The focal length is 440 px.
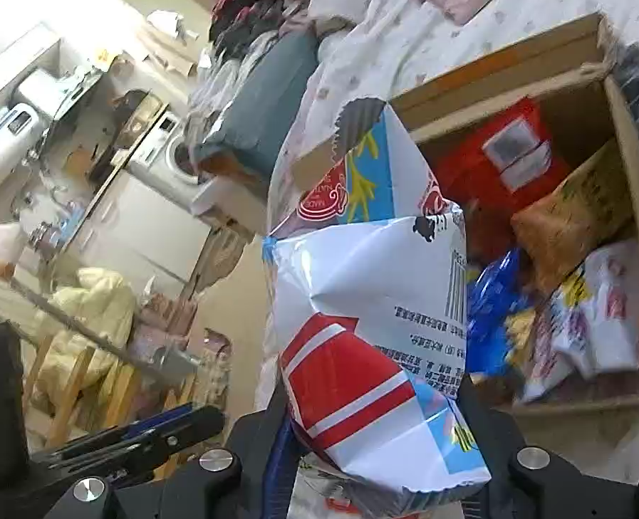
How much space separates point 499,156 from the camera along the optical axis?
25.4 cm

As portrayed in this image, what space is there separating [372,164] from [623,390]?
21.1 cm

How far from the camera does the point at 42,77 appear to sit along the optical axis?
2572 millimetres

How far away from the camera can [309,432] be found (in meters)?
0.08

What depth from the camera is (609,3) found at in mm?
386

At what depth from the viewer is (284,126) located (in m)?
0.73

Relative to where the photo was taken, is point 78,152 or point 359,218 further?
point 78,152

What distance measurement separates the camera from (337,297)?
8.4 centimetres

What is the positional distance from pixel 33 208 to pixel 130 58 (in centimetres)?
125.4

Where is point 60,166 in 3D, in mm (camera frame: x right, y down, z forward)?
(-1904, -670, 2746)

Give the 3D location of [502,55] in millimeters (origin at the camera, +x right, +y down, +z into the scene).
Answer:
(179, -209, 381)

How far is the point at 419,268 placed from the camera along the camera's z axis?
0.09 m

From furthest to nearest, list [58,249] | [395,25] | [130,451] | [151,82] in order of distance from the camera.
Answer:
[151,82]
[58,249]
[395,25]
[130,451]

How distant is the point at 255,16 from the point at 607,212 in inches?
38.35

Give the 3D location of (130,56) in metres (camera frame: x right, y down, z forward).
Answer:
(-1.421, -1.468, 2.765)

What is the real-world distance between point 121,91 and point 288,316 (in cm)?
344.2

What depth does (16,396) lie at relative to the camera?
17.9 cm

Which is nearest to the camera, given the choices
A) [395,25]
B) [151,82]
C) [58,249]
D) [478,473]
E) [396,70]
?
[478,473]

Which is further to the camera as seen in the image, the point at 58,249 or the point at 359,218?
the point at 58,249

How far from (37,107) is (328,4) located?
2.67 metres

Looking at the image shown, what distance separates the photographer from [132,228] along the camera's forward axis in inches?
101.80

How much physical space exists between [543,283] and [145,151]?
2925mm

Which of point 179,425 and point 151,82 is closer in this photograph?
point 179,425
